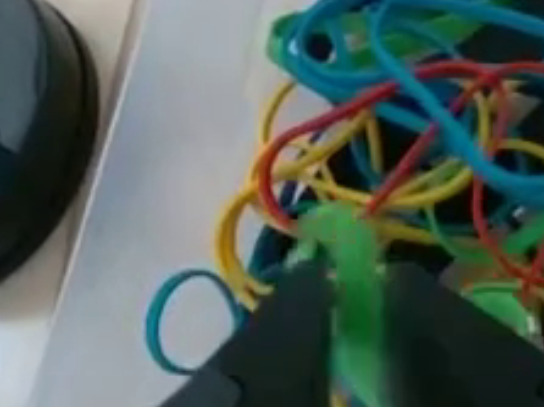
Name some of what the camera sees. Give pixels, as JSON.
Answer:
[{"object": "green rubber band", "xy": [350, 242]}]

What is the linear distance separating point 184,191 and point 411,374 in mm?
175

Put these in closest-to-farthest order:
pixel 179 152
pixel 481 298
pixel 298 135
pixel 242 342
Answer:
pixel 242 342, pixel 481 298, pixel 298 135, pixel 179 152

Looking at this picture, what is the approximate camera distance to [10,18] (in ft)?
0.906

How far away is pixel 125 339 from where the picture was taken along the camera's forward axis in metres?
0.250

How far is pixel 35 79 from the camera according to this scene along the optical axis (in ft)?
0.865

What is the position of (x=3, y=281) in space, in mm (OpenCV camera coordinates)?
(-94, 27, 279)

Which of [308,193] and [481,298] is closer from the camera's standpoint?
[481,298]

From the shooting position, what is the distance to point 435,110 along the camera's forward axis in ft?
0.581

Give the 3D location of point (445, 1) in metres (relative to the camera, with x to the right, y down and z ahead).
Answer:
(0.043, -0.051, 0.195)

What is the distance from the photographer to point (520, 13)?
0.631ft

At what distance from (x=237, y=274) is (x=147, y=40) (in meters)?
0.123

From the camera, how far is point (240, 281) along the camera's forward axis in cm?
19.9

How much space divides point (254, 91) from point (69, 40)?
3.04 inches

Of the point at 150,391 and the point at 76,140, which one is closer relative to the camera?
the point at 150,391

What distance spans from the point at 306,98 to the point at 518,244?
0.094 m

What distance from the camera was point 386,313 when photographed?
0.105 metres

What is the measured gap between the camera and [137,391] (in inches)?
9.54
